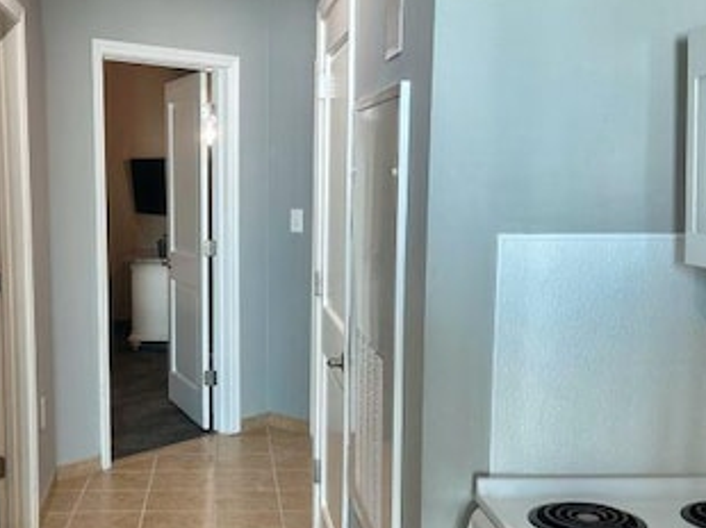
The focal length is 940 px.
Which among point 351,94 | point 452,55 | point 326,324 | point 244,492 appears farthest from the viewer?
point 244,492

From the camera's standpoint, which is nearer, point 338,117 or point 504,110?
point 504,110

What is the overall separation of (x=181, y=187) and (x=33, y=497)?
238 cm

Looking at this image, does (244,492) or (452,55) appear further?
(244,492)

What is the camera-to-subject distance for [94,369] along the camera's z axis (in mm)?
4526

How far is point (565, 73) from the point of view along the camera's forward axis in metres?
1.82

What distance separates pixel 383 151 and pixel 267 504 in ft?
8.24

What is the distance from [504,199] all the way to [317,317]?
2066 mm

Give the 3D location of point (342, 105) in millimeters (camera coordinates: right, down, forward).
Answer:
(-41, -512, 3107)

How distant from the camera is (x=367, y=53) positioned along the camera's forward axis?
2543 mm

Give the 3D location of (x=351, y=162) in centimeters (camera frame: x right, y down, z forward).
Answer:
(-1, -29, 274)

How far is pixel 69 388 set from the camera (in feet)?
14.5

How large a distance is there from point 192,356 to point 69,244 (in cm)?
134

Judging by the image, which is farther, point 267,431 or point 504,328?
point 267,431

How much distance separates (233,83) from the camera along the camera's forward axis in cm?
512

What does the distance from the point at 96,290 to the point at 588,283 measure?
10.3 feet

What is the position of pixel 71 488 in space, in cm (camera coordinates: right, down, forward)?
(-135, 108, 432)

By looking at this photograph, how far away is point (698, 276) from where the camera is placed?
1.88 metres

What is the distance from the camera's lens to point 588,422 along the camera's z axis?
1.86 m

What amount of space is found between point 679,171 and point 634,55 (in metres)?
0.23

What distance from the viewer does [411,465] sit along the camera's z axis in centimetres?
194

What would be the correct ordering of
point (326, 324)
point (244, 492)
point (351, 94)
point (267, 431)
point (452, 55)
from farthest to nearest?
point (267, 431), point (244, 492), point (326, 324), point (351, 94), point (452, 55)

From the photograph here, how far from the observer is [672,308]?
1.87m
